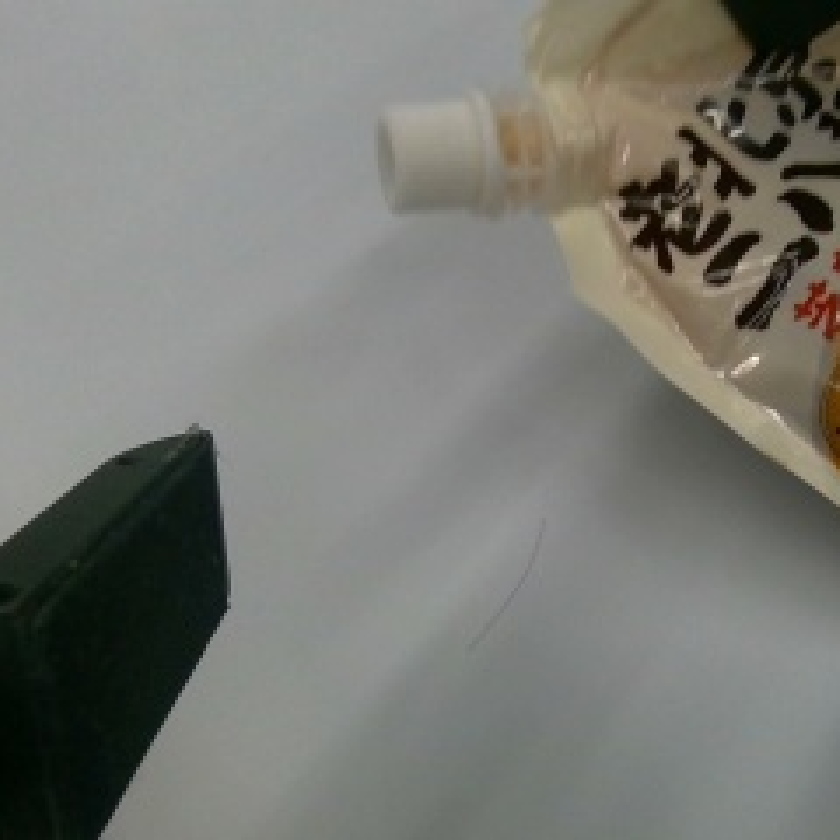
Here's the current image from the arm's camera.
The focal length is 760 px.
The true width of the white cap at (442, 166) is 1.9 centimeters.
